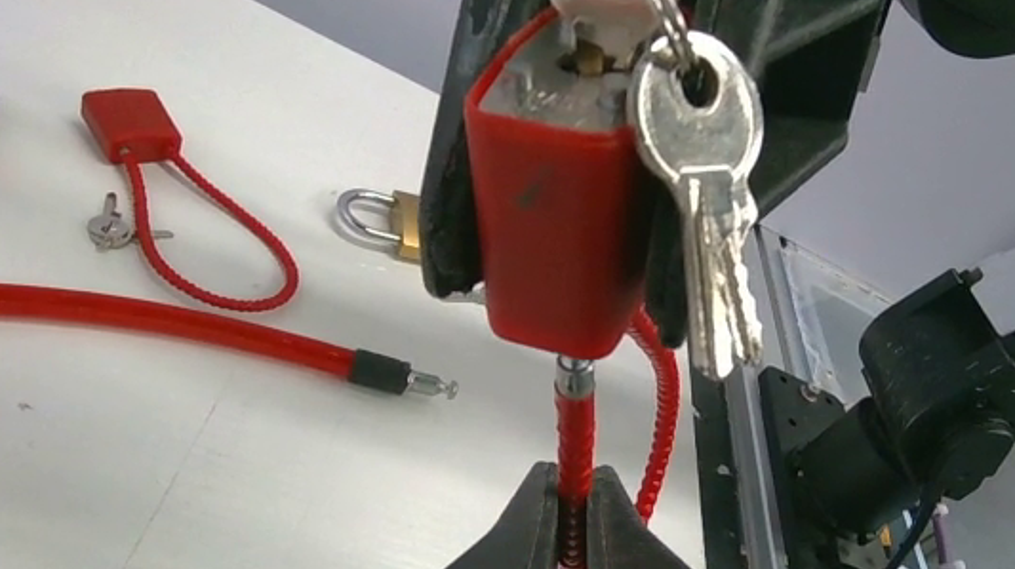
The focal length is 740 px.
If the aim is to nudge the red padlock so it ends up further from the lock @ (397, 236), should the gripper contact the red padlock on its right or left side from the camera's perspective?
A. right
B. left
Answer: B
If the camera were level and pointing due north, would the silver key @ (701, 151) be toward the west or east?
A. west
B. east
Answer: B
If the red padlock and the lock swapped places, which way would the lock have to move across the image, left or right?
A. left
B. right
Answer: B
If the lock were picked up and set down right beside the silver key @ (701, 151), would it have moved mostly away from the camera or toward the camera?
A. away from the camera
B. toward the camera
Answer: B
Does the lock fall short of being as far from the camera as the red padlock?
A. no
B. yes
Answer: A
